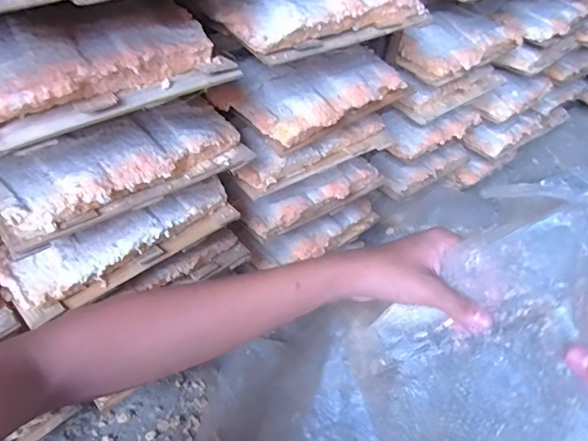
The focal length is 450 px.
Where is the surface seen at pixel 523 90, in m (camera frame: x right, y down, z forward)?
(0.434, -0.246, 0.848)

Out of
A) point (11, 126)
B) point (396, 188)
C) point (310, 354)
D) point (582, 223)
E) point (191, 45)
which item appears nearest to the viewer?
point (582, 223)

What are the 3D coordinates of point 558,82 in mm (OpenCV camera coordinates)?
(560, -293, 948)

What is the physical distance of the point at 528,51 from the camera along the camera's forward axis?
29.61 inches

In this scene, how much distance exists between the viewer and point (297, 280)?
1.087ft

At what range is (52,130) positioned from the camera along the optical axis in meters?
0.319

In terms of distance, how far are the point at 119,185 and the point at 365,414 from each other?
31.6 centimetres

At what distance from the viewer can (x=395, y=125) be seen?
738 mm

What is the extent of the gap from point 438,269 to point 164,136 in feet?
0.891

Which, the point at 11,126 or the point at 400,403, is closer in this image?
the point at 11,126

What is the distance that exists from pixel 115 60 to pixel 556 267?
0.337m

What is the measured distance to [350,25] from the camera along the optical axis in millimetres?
437

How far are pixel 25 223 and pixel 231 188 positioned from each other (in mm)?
275

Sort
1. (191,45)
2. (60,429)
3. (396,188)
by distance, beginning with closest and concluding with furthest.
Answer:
(191,45)
(60,429)
(396,188)

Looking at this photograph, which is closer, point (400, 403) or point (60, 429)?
point (400, 403)

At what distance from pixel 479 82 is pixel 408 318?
1.738 feet

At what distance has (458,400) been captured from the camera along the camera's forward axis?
344 mm

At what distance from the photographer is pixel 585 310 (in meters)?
0.285

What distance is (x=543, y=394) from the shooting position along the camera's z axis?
297mm

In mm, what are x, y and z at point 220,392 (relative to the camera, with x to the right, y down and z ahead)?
(-100, 235, 622)

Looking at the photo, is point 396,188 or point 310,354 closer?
point 310,354

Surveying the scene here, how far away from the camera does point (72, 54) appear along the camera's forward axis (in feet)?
1.061

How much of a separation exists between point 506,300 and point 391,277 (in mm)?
84
